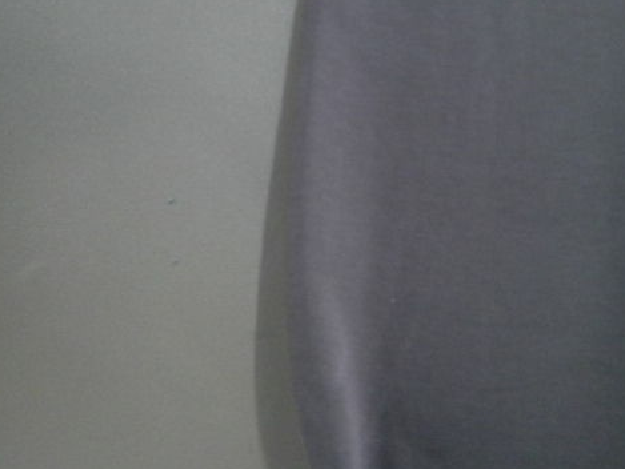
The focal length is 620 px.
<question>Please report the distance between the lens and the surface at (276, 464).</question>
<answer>I'd estimate 16.2 cm.</answer>
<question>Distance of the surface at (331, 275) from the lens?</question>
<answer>Close to 16.8 cm.</answer>
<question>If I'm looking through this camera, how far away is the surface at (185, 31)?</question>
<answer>17.4 cm.</answer>
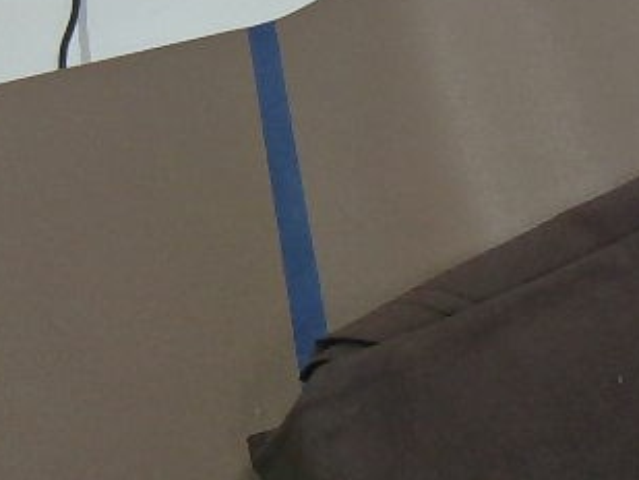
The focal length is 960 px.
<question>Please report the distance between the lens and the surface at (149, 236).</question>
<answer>I'd estimate 31.3 cm.</answer>
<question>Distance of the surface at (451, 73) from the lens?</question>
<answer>Close to 31.9 cm.</answer>
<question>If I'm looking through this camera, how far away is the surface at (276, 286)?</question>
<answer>29.4 cm.</answer>
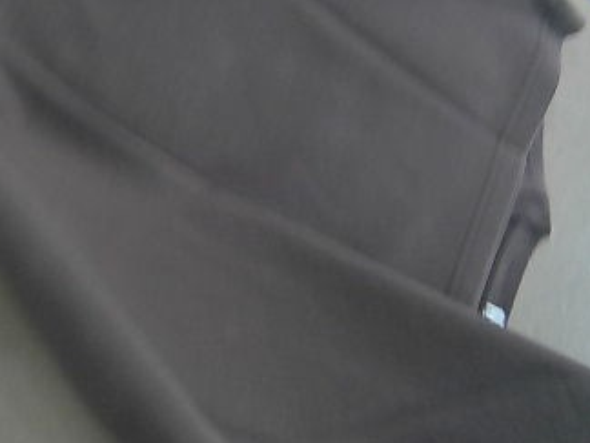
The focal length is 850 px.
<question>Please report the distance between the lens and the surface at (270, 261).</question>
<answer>I'd estimate 41.8 cm.</answer>
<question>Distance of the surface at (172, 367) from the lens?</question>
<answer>Close to 38.8 cm.</answer>
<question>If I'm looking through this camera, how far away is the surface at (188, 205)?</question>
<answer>39.6 cm.</answer>
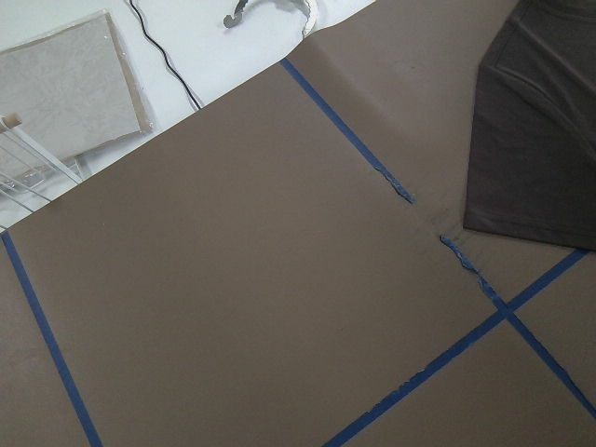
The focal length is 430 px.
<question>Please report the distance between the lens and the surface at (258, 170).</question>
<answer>I'd estimate 51.3 cm.</answer>
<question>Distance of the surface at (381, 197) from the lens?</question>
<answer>Close to 48.7 cm.</answer>
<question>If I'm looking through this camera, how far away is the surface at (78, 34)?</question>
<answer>74.6 cm.</answer>
